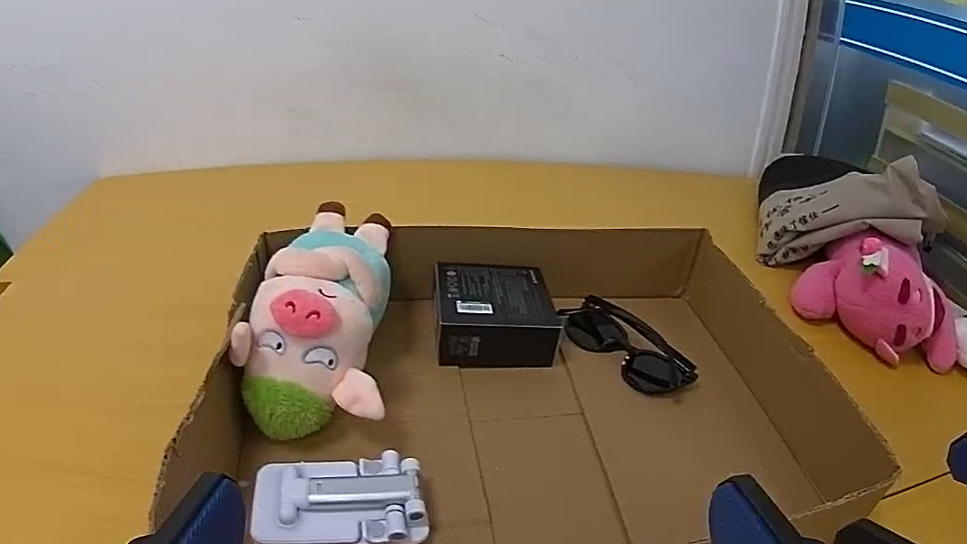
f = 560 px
teleop here, will the black box seen at 493,311 fit between the pads at 4.7 cm open? -> No
What distance separates the shallow brown cardboard box seen at 569,489 from the camera? I need it in cm. Roughly is fine. -> 36 cm
Which has more distance from the camera: the black box seen at 493,311 or the plush pig seen at 320,303? -> The black box
